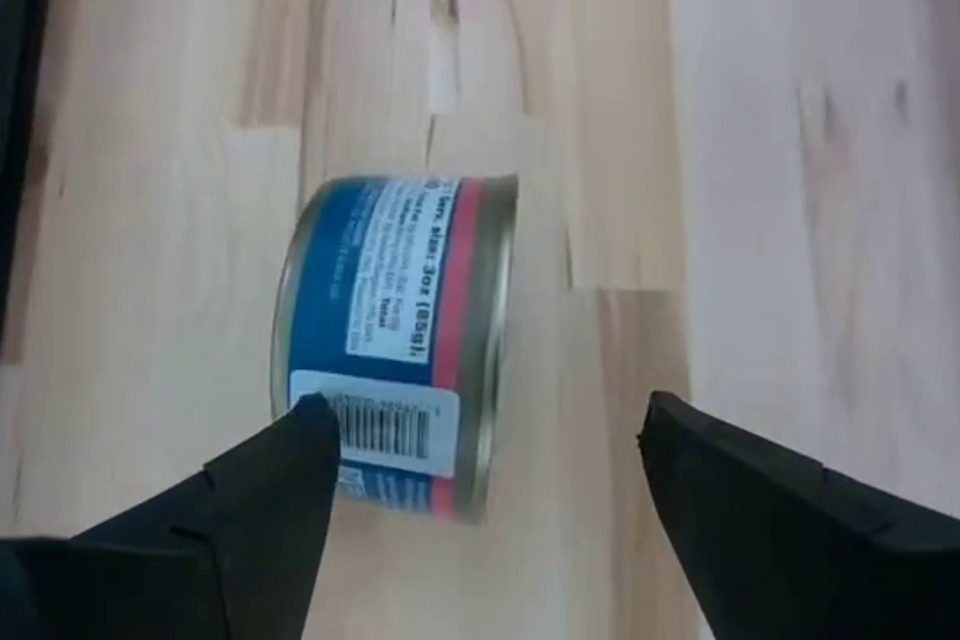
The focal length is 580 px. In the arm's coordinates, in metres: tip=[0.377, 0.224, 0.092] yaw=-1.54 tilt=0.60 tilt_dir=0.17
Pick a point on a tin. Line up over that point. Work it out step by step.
Tin: at (392, 344)
Going straight down, the gripper lands at: (488, 425)
Offset right in the picture ~ -0.018 m
Offset up in the picture ~ 0.015 m
Picture right, in the arm's axes = (cos(yaw), sin(yaw)) = (cos(-1.54), sin(-1.54)) = (0.031, -1.000)
Picture up, in the arm's axes = (-sin(yaw), cos(yaw)) = (1.000, 0.031)
Move = offset right * picture right + offset up * picture up = -0.018 * (0.031, -1.000) + 0.015 * (1.000, 0.031) = (0.014, 0.018) m
Goal = tip + move = (0.377, 0.224) + (0.014, 0.018) = (0.391, 0.242) m
Length of the move = sqrt(0.014**2 + 0.018**2) = 0.023 m
Lined up already (within 0.02 m)? 0.023 >= 0.02, so no
